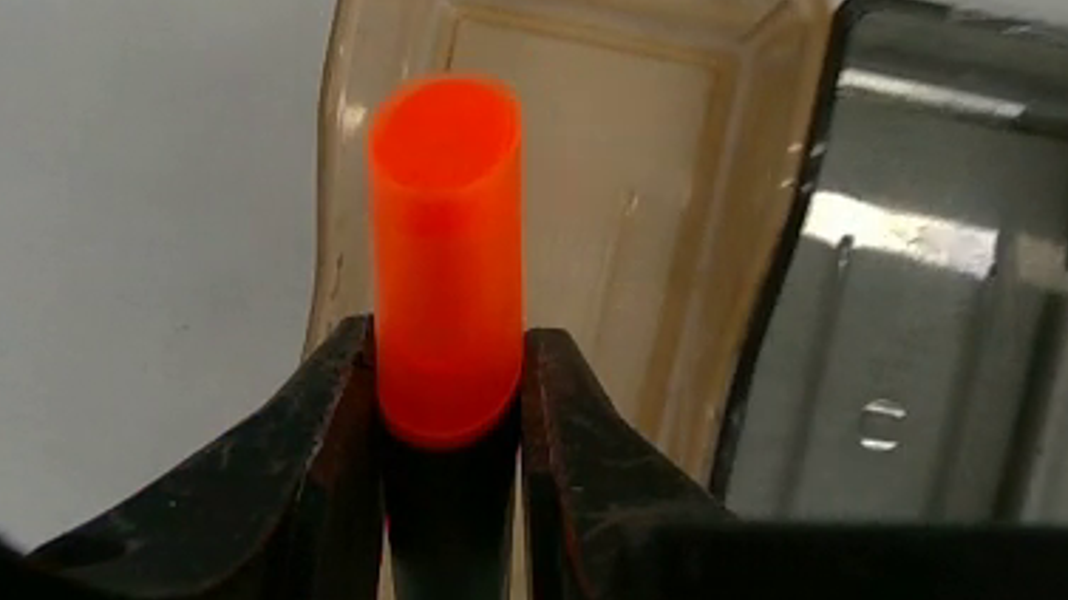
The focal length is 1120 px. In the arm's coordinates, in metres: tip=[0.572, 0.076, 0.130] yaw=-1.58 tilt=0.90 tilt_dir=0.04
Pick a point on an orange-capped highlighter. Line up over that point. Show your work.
Orange-capped highlighter: at (443, 247)
Where the gripper would land: (460, 350)
Error right in the image ≈ 0.003 m
Error up in the image ≈ 0.014 m
Image right, in the arm's axes = (cos(yaw), sin(yaw)) = (cos(-1.58), sin(-1.58)) = (-0.009, -1.000)
Image up, in the arm's axes = (-sin(yaw), cos(yaw)) = (1.000, -0.009)
Move = error right × image right + error up × image up = 0.003 × (-0.009, -1.000) + 0.014 × (1.000, -0.009) = (0.014, -0.003) m
Goal = tip + move = (0.572, 0.076) + (0.014, -0.003) = (0.586, 0.073) m
Distance to move = √(0.014² + (-0.003)²) = 0.014 m
Lined up before the move (within 0.02 m)? 0.014 < 0.02, so yes
